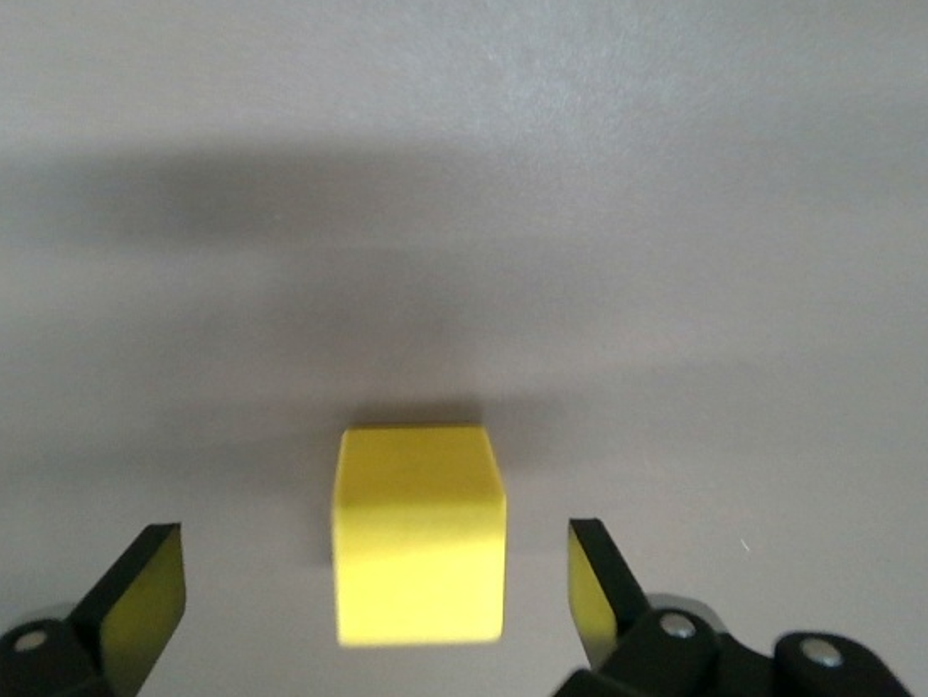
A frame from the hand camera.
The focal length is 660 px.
the block at (419, 529) approach depth from the fingertips (inches):
0.7
the block at (419, 529) horizontal side vs hand:
right
